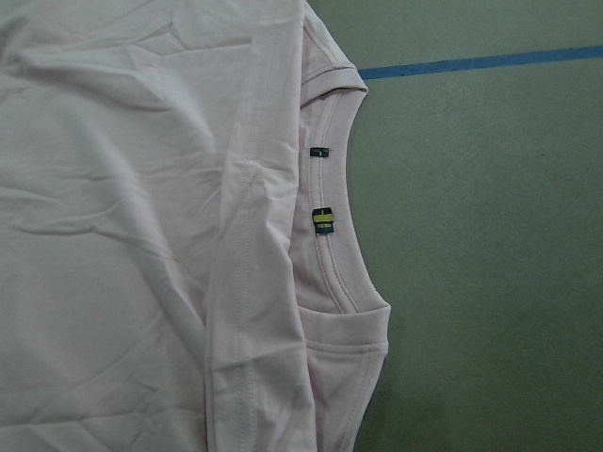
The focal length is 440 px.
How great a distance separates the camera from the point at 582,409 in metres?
0.203

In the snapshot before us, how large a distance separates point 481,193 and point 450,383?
4.36 inches

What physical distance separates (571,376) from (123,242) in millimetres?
258

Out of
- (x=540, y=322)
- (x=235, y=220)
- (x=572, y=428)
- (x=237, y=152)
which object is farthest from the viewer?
(x=237, y=152)

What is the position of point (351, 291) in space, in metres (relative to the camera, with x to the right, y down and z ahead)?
(0.027, 0.037, 0.241)

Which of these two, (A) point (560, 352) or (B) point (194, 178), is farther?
(B) point (194, 178)

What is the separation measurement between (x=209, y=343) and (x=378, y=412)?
0.314 feet

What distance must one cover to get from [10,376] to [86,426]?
0.058 m

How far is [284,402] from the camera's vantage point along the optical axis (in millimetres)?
221

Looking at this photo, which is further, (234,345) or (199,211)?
(199,211)

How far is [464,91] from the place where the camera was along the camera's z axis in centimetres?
29.1

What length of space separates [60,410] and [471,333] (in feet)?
0.728

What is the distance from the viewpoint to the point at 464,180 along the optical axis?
0.862 feet

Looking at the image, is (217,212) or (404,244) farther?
(217,212)

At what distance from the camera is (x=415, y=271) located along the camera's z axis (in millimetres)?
242

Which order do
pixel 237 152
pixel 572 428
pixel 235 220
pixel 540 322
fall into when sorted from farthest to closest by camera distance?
1. pixel 237 152
2. pixel 235 220
3. pixel 540 322
4. pixel 572 428

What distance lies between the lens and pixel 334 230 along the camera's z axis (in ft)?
0.842

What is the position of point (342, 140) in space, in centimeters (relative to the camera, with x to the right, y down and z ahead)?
(2.6, -5.5, 28.6)

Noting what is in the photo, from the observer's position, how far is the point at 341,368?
0.225 meters

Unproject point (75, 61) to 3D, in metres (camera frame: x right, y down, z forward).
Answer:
(-0.185, -0.133, 0.355)

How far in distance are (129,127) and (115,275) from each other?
0.373ft

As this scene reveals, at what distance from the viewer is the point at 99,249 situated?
27.5cm

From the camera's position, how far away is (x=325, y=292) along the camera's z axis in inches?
9.63
